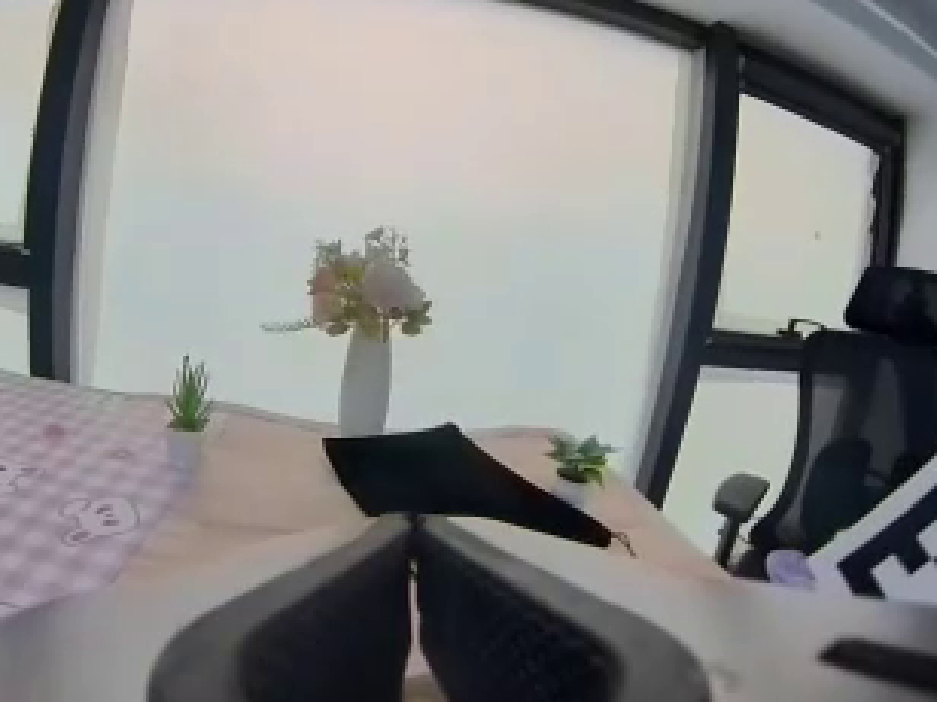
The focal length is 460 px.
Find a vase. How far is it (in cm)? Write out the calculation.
Location: (369, 360)
Opposite edges: (360, 432), (371, 338)
Size in the image = √((371 − 360)² + (432 − 338)²) = 95 px
Physical size ≈ 14.2 cm
Distance = focal length × physical size / size in the image = 460 × 14.2 / 95 = 68.8 cm
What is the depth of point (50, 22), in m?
0.94
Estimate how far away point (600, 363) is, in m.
1.21
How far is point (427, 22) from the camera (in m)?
1.07
